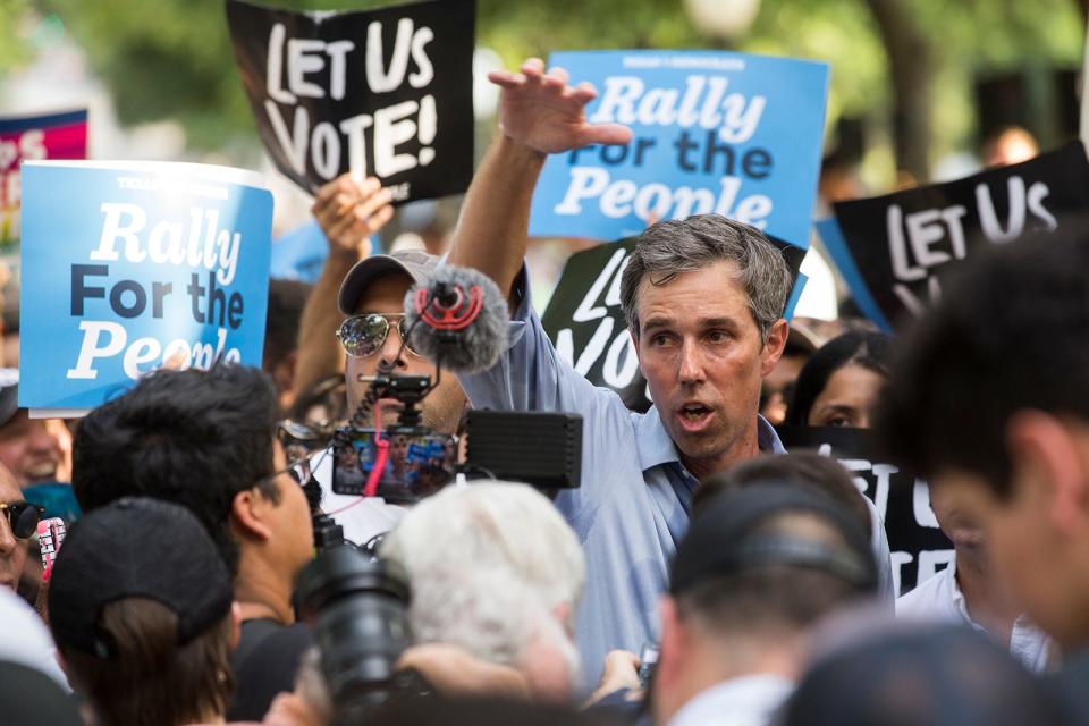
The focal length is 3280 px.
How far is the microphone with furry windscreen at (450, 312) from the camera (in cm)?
637.5
